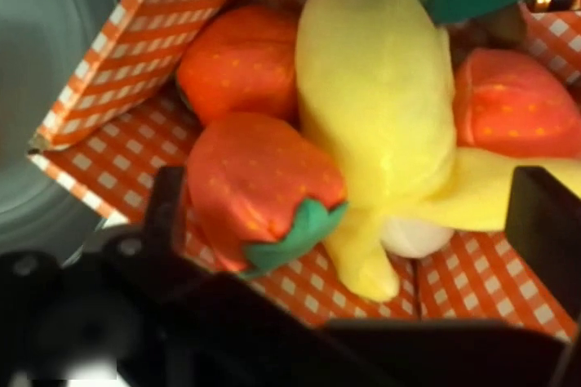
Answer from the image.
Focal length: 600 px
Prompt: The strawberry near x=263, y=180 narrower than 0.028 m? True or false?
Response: false

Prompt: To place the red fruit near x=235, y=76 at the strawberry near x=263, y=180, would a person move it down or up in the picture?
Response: down

